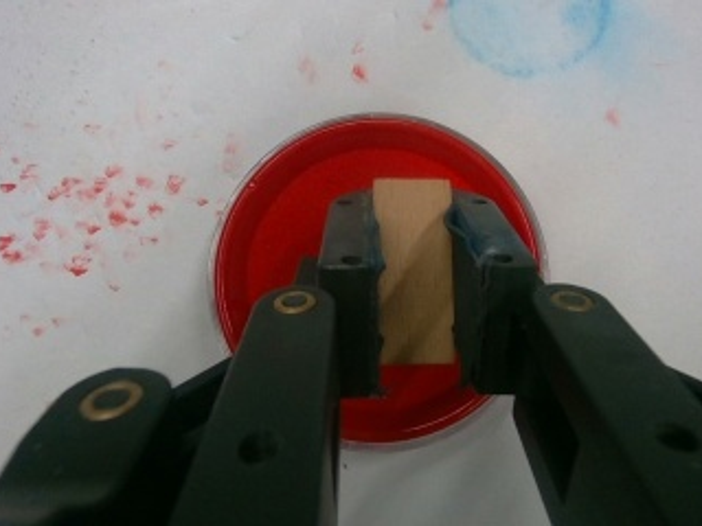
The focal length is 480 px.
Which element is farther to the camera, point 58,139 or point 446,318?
point 58,139

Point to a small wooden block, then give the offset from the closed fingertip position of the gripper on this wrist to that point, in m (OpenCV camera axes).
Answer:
[415,272], offset (0.001, 0.007, -0.008)

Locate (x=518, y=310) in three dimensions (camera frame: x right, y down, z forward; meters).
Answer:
(0.029, 0.008, 0.081)

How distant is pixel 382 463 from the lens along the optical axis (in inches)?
4.68

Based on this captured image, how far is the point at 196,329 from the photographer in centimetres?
12.7

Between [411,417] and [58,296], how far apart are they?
0.320 feet

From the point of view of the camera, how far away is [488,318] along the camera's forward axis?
0.081m

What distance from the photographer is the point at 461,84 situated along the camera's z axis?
13.0 cm

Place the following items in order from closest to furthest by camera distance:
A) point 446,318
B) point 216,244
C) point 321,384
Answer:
point 321,384
point 446,318
point 216,244

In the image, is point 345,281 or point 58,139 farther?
point 58,139

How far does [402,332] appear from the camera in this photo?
9.9 cm

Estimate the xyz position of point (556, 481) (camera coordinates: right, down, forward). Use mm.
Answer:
(30, 32, 68)

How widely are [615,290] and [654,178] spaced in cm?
3.3

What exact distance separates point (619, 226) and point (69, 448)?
0.417ft

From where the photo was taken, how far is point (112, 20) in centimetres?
13.9

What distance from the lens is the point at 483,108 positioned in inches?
5.07

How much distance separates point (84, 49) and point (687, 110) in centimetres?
16.9

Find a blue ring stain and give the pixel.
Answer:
[527,33]

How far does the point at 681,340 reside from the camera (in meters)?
0.118
